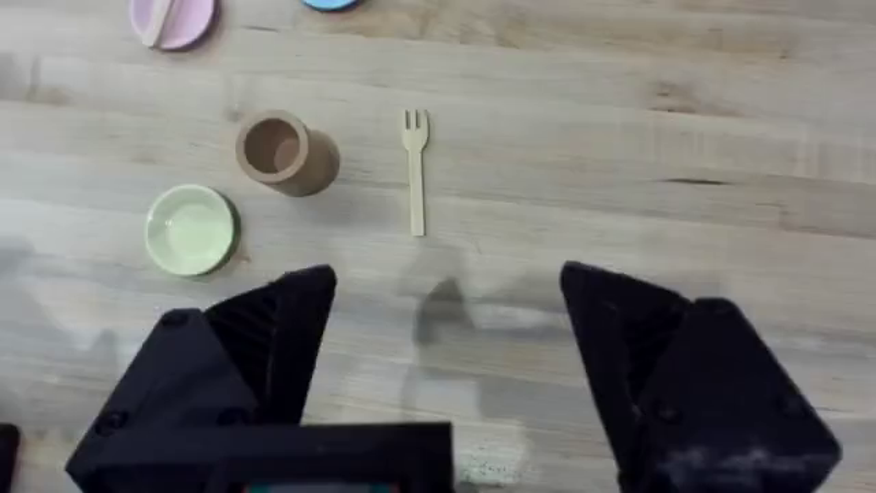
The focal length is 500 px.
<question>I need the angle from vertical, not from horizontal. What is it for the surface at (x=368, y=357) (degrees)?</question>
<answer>90</answer>
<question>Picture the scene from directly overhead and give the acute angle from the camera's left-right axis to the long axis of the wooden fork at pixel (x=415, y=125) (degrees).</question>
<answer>89</answer>
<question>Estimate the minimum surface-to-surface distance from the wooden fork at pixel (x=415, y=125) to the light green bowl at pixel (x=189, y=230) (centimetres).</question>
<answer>15.1</answer>
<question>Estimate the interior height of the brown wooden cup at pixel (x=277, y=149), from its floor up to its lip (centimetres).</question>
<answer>4.5</answer>
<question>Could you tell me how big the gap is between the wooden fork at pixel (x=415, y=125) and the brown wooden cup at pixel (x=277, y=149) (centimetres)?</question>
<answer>5.6</answer>
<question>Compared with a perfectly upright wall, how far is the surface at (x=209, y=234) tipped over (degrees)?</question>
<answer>84</answer>
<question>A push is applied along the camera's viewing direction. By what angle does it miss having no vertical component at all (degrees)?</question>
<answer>84</answer>
